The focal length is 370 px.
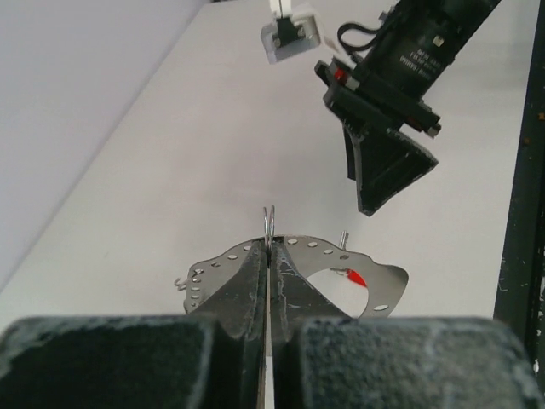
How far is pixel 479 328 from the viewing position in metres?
0.034

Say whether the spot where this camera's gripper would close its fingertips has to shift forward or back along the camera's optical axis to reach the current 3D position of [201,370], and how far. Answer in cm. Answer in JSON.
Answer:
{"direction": "back", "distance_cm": 11.5}

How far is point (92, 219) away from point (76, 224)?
1.37 inches

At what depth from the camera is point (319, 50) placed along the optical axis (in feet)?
2.148

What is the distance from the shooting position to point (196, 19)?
88.3 centimetres

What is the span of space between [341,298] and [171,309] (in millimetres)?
225

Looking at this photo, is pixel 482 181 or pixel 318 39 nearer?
pixel 318 39

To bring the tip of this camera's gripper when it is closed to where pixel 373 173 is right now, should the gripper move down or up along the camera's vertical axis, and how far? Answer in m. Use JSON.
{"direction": "up", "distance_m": 0.044}

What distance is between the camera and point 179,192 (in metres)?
0.592

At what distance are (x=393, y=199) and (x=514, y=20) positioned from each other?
13.84 inches

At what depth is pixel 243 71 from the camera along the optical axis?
705mm

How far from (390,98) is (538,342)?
264mm

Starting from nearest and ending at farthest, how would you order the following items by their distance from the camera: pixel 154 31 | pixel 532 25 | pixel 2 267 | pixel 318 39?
pixel 318 39
pixel 532 25
pixel 2 267
pixel 154 31

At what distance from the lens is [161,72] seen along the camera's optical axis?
2.664ft

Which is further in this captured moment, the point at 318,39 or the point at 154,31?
the point at 154,31

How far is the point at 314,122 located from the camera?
1.873ft

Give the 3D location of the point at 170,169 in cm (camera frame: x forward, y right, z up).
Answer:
(62.9, -17.5, 5.9)

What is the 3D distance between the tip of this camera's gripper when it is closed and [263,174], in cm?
40.7

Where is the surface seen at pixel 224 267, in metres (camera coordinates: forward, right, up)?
(0.157, -0.021, -0.027)

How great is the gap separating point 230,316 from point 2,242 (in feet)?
2.281

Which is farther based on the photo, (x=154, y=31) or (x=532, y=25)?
(x=154, y=31)

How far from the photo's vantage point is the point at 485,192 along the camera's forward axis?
422 millimetres

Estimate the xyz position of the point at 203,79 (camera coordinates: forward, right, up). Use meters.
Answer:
(0.738, -0.140, 0.252)

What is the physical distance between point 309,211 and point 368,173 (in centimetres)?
19.3

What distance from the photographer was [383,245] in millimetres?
429

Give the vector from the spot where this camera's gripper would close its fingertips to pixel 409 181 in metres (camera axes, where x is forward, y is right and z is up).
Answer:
(0.153, 0.114, 0.037)

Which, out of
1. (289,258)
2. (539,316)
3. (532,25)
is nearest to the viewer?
(289,258)
